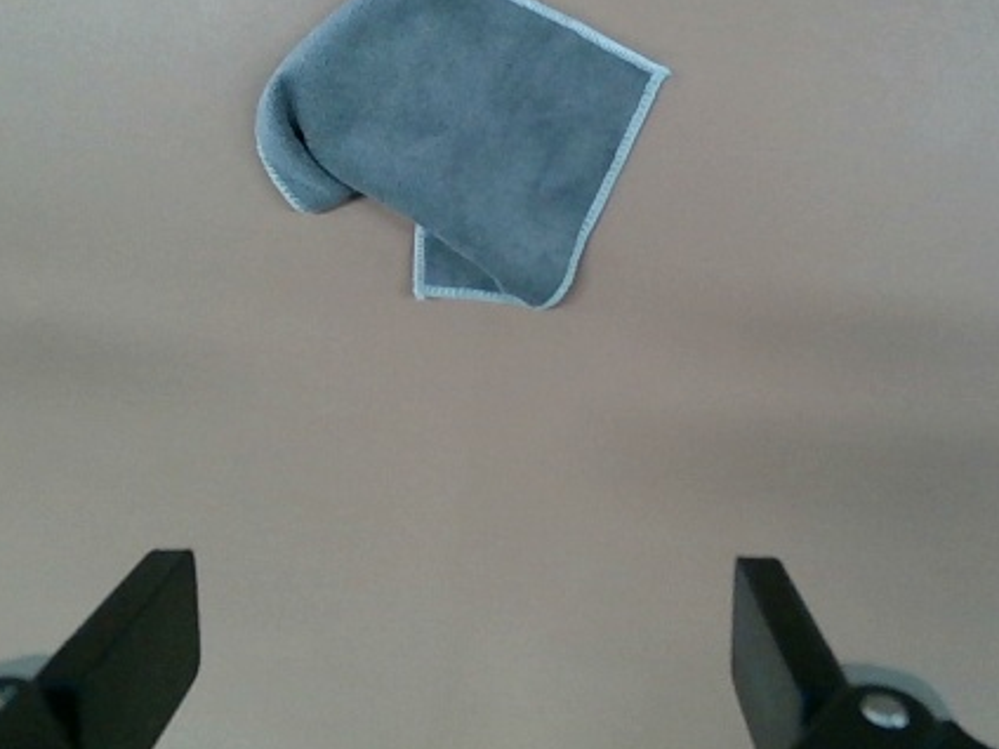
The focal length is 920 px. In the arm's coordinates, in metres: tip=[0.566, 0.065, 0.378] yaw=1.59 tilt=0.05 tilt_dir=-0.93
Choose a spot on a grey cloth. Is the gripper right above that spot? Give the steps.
Grey cloth: pixel (451, 100)
Going straight down, the gripper lands at: (536, 253)
Offset right in the image: about -0.047 m
Offset up in the image: about 0.089 m
Image right, in the arm's axes = (cos(yaw), sin(yaw)) = (cos(1.59), sin(1.59)) = (-0.019, 1.000)
Image up, in the arm's axes = (-sin(yaw), cos(yaw)) = (-1.000, -0.019)
Move = offset right * image right + offset up * image up = -0.047 * (-0.019, 1.000) + 0.089 * (-1.000, -0.019) = (-0.088, -0.049) m
Target = tip + move = (0.566, 0.065) + (-0.088, -0.049) = (0.478, 0.016) m
Length of the move = sqrt((-0.088)^2 + (-0.049)^2) = 0.101 m
Lined up (within 0.02 m)? 0.101 >= 0.02, so no
